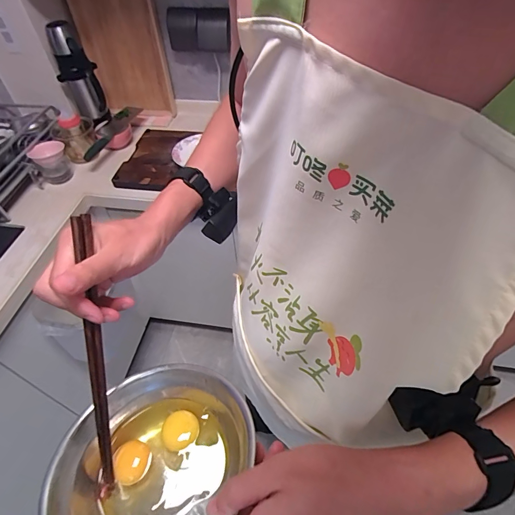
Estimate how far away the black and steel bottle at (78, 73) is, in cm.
105.5
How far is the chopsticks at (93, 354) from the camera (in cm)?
31.4
